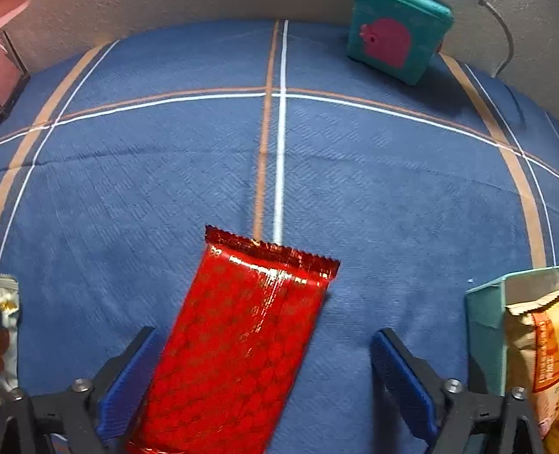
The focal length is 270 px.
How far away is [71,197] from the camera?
0.13 m

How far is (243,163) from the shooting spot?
14.2 centimetres

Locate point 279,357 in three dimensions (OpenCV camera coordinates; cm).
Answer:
(0.0, 5.0, 9.4)

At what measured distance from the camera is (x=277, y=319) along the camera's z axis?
10.0 centimetres

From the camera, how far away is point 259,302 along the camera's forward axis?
0.10 meters

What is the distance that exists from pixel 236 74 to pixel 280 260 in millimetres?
150

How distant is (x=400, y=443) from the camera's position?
0.286 ft

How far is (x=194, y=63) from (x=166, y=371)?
0.725 feet

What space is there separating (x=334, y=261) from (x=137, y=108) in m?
0.17

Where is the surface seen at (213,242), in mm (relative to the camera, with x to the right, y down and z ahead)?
(-29, 7, 113)

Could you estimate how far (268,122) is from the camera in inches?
6.10

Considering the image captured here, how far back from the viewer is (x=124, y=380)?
0.219 ft

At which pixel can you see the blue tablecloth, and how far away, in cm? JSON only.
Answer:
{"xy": [173, 173], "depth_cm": 13.8}

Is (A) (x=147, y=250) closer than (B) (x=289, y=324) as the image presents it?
No

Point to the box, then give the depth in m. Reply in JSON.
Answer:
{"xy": [486, 299], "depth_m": 0.098}

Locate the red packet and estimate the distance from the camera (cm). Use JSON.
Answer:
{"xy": [234, 364], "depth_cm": 9.3}

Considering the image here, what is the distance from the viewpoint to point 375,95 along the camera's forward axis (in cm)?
17.7

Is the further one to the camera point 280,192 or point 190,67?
point 190,67

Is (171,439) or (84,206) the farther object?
(84,206)

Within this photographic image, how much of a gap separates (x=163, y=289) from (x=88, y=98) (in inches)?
7.67
